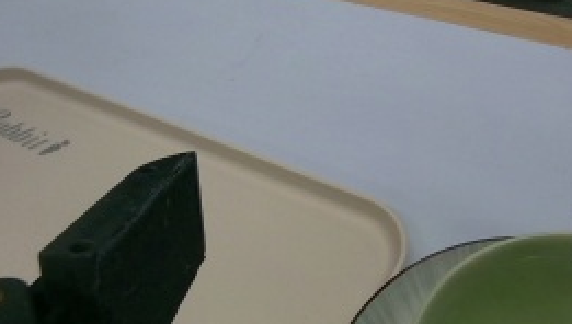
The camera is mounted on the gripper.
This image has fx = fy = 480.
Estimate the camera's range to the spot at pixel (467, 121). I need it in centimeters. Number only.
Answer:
31.1
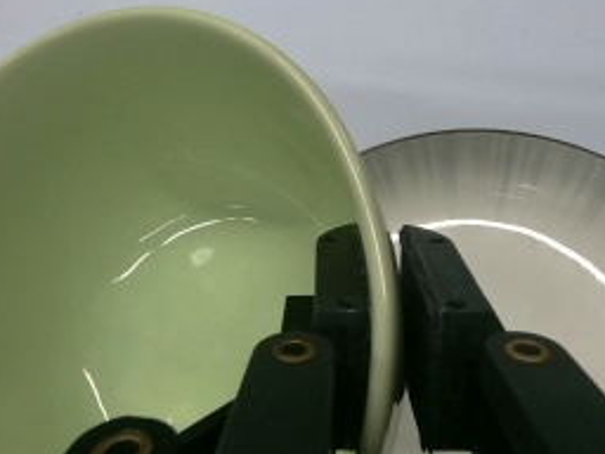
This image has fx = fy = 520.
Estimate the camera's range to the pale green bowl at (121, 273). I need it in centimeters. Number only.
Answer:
13.6
